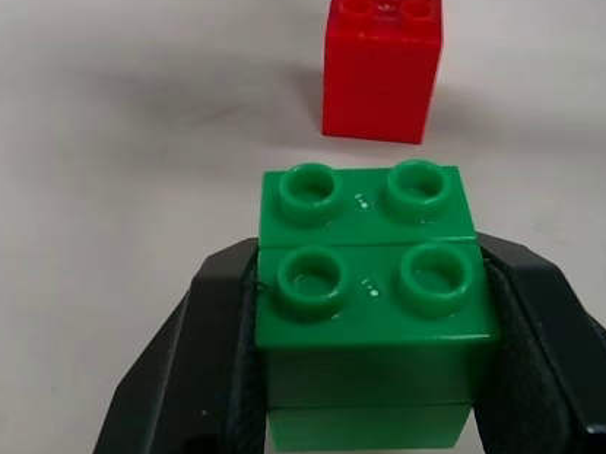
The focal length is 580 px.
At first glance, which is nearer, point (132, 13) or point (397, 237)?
point (397, 237)

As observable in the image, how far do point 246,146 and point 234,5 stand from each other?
0.239 feet

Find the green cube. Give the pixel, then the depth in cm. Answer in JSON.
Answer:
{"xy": [373, 304], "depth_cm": 7.8}

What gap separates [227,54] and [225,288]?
14.5 centimetres

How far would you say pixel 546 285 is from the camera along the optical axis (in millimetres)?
73

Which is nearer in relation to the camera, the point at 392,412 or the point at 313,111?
the point at 392,412

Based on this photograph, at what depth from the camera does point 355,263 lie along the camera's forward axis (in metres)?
0.08

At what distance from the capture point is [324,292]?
0.08m

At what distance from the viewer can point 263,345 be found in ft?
0.25

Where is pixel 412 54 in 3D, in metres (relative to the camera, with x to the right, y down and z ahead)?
(0.030, -0.047, 0.158)

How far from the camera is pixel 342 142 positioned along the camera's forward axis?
180 mm

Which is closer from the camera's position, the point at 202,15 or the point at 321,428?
the point at 321,428

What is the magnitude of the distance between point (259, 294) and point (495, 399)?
0.04m

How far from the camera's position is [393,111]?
17.2 centimetres

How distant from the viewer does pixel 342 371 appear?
7.9 cm

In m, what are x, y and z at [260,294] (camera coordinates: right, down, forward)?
(-0.006, 0.009, 0.081)

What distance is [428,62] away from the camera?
15.9 centimetres
